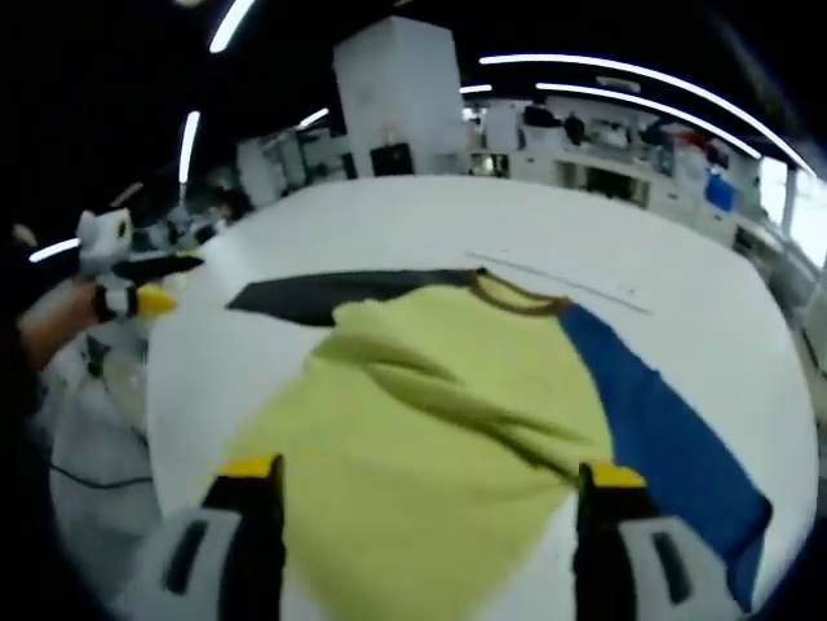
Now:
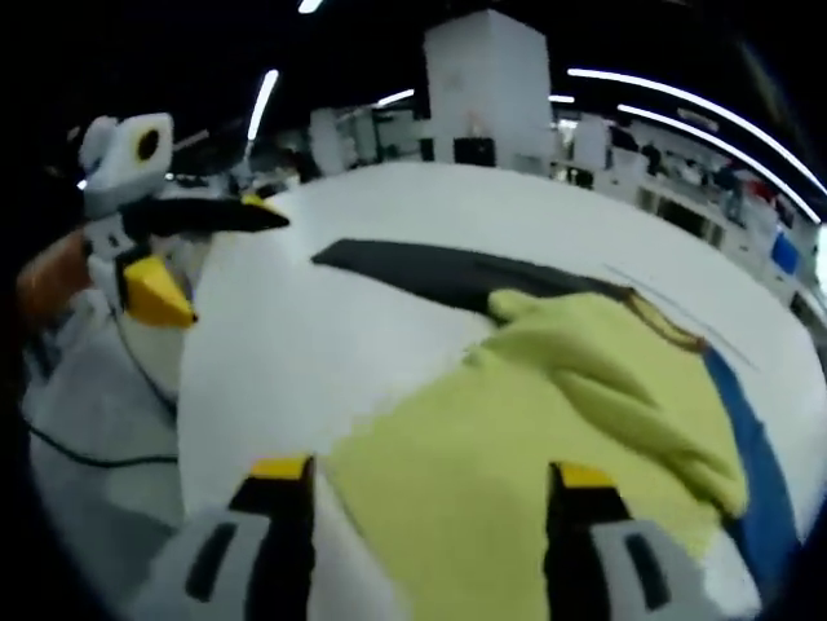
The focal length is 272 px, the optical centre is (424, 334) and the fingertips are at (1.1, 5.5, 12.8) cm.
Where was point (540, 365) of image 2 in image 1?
[355, 361]
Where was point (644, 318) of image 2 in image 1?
[486, 296]
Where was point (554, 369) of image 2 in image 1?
[366, 362]
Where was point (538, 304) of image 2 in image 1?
[363, 308]
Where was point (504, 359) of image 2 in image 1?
[327, 362]
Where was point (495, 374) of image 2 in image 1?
[322, 374]
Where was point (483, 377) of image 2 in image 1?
[314, 377]
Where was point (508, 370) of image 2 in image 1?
[330, 370]
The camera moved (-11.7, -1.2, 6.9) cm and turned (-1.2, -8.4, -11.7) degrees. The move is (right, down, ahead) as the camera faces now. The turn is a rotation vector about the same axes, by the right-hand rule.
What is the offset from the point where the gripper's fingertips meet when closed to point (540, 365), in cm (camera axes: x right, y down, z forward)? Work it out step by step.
In image 1: (355, 361)
Lens distortion: too large to triangulate
Estimated depth ≈ 18.4 cm
Right of the camera ≈ 8.4 cm
Down from the camera ≈ 2.2 cm
Offset = (right, down, depth) - fingertips = (8.4, 2.2, 18.4) - (1.1, 5.5, 12.8) = (7.3, -3.3, 5.6) cm
Between the fingers? no
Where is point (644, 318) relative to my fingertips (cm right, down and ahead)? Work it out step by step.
In image 1: (486, 296)
Lens distortion: too large to triangulate
Estimated depth ≈ 23.3 cm
Right of the camera ≈ 24.8 cm
Down from the camera ≈ -1.8 cm
Offset = (right, down, depth) - fingertips = (24.8, -1.8, 23.3) - (1.1, 5.5, 12.8) = (23.7, -7.3, 10.5) cm
Between the fingers? no
